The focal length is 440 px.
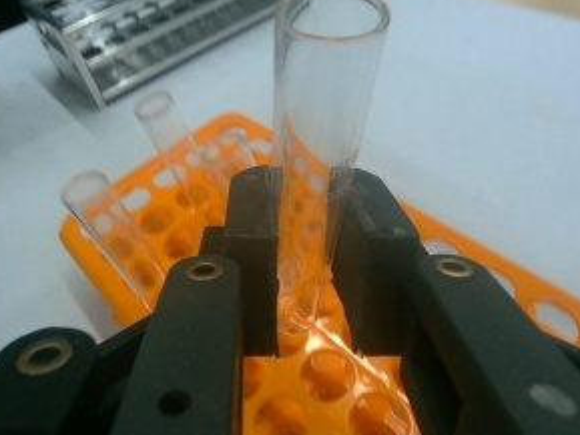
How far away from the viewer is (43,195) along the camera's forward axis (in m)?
0.307

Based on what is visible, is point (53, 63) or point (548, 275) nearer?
point (548, 275)

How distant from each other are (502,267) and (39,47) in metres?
0.515

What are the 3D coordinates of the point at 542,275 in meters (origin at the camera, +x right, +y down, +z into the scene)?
(0.126, 0.029, 0.223)

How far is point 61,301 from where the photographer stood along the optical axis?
244 millimetres

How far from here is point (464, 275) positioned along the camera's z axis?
74mm

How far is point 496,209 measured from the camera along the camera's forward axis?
255mm

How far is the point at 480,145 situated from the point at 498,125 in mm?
26

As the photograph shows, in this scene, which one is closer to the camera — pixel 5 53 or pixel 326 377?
pixel 326 377

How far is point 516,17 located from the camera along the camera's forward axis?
1.299 feet

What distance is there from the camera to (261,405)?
5.92 inches

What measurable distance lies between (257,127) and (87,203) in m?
0.137

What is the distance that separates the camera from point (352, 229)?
0.275 feet

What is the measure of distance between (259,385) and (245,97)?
0.259m

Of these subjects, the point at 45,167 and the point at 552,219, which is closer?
the point at 552,219

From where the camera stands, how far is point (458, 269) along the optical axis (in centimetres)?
7.6

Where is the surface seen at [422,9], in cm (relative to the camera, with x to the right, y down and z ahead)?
(12.9, -20.4, 42.7)

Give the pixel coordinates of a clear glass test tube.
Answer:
(326, 97)
